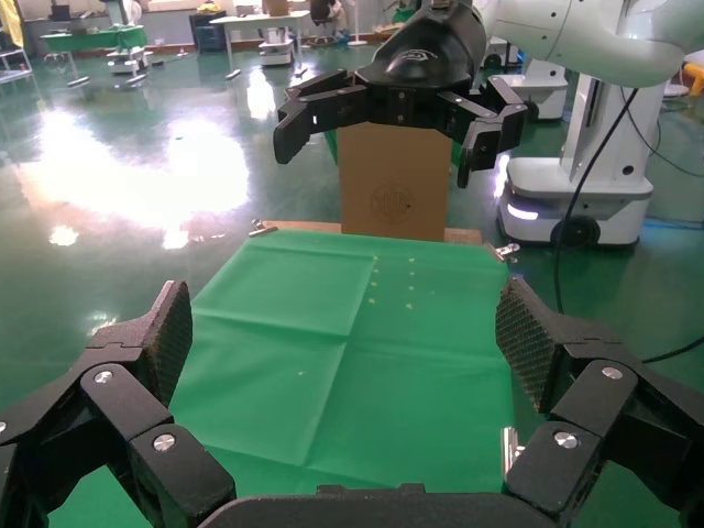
Which one is more in the foreground, the spot at pixel (409, 325) or the brown box at (393, 183)?
spot at pixel (409, 325)
Camera-to-spot at pixel (42, 347) range (mm)?
1741
From the camera, how far is the spot at pixel (281, 414) (mm)?
685
